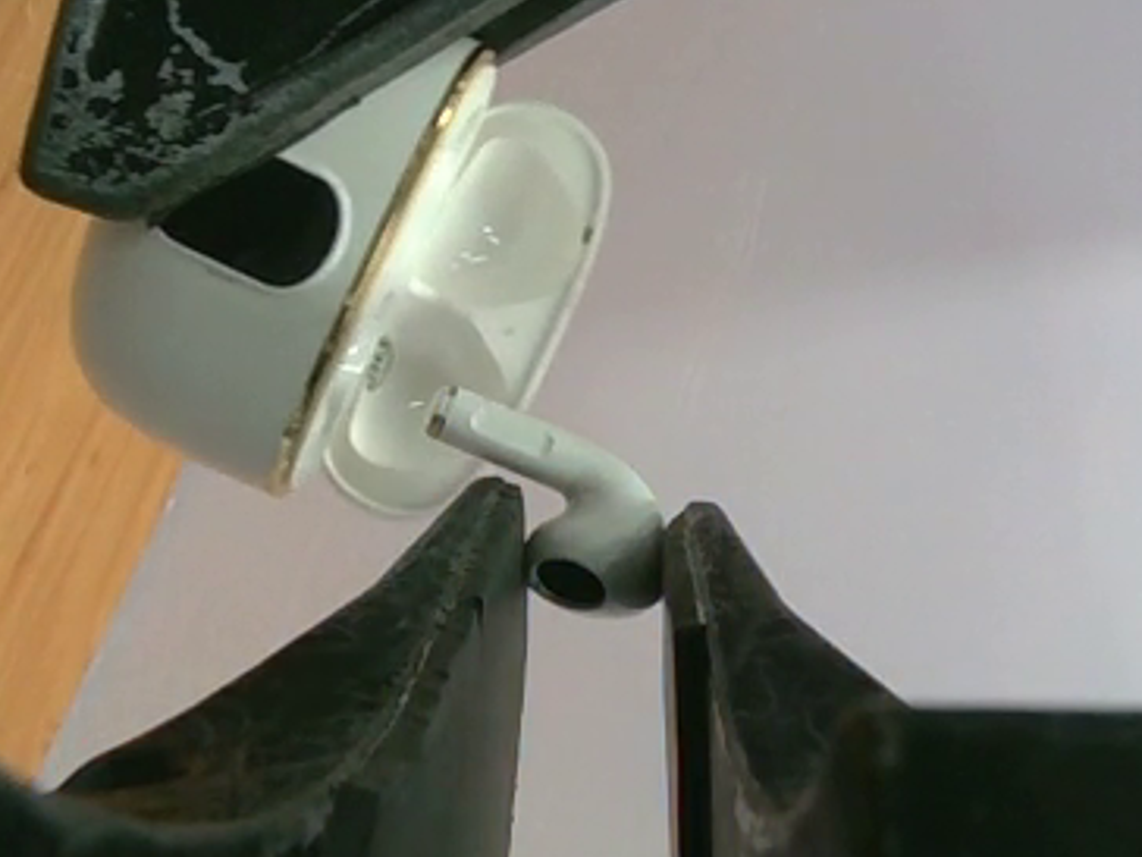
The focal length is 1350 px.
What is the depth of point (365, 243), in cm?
13.5
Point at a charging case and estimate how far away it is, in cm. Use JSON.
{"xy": [349, 284], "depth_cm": 13.5}
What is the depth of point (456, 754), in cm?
8.6
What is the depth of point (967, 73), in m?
0.778
